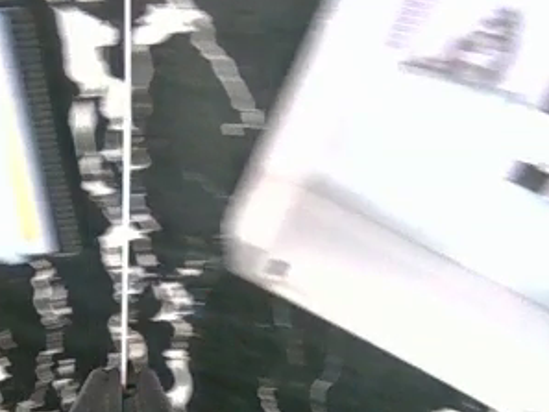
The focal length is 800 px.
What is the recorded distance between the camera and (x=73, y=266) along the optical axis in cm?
32.7

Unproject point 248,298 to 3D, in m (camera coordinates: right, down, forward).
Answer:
(-0.011, 0.036, 0.310)

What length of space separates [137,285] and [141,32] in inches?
3.99

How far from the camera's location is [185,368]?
0.330 meters

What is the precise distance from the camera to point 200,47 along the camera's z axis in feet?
0.907

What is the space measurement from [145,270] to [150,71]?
0.265ft

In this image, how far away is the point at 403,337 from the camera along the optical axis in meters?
0.251

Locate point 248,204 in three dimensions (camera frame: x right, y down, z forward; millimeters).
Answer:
(-7, 0, 205)

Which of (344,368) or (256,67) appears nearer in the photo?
(256,67)

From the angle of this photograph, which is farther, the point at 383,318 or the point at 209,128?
the point at 209,128

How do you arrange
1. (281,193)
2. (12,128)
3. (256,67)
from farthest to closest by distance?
(12,128)
(256,67)
(281,193)

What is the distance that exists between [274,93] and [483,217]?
3.06 inches

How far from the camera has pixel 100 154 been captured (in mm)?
303

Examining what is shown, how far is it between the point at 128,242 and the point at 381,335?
0.111 m

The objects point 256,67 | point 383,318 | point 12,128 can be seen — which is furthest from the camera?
point 12,128

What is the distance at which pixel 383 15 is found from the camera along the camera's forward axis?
180mm

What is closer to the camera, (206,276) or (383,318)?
(383,318)

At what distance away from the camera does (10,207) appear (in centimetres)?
31.3

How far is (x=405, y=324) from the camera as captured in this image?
247 mm

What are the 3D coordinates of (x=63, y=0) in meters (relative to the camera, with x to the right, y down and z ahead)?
(-0.075, -0.073, 0.283)

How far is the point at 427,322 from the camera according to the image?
248 millimetres

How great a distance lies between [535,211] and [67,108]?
16.5cm
